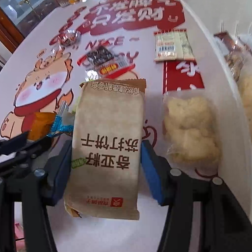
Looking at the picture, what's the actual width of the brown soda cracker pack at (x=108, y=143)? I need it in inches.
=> 2.1 in
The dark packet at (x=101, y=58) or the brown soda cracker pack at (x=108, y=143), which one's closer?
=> the brown soda cracker pack
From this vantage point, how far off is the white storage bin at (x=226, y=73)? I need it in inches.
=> 3.5 in
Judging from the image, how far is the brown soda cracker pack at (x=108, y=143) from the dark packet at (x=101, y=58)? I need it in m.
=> 0.185 m
